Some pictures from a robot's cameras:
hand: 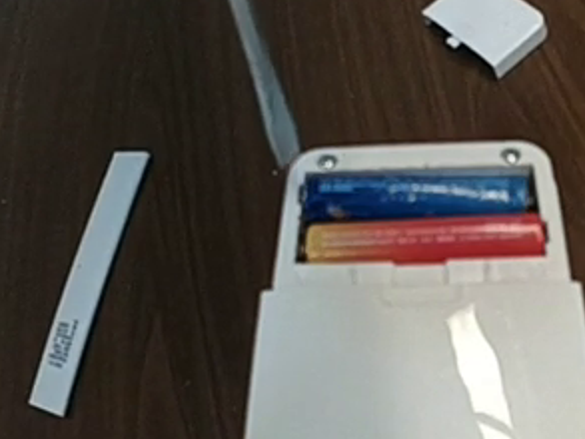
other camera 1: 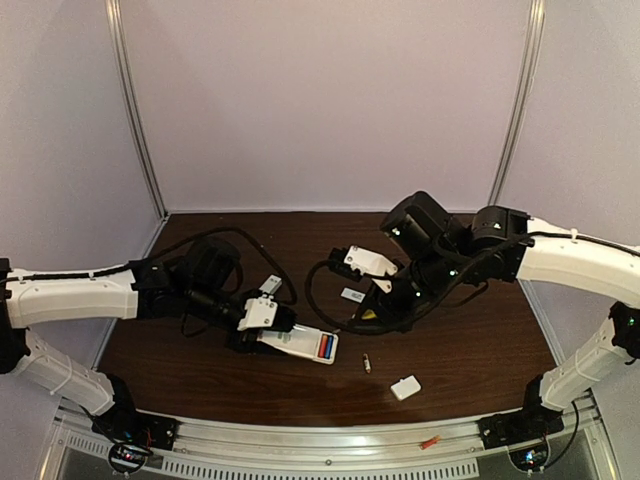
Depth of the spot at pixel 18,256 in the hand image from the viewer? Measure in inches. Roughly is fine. 16 inches, roughly.
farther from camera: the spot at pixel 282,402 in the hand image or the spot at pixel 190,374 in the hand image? The spot at pixel 190,374 in the hand image, it's more distant.
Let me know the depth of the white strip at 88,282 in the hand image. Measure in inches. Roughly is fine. The camera is 14 inches from the white strip at 88,282 in the hand image.
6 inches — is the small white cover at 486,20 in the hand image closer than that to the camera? No.
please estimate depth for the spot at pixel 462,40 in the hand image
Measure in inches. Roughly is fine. 12 inches, roughly.
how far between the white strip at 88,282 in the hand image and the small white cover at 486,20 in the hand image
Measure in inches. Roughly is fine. About 10 inches.
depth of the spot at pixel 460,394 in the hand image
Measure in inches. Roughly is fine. 4 inches.
